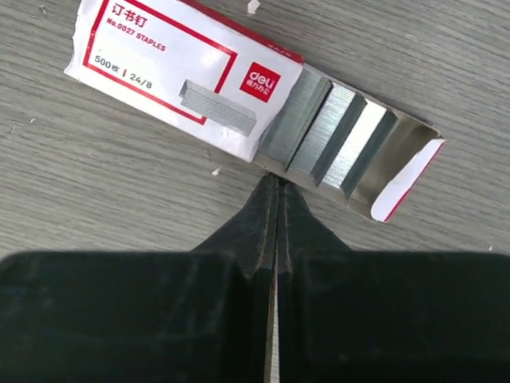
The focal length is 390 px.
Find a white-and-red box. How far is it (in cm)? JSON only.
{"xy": [146, 41], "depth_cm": 11.9}
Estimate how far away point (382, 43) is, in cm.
13.1
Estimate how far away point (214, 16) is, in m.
0.12
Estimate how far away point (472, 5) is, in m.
0.13
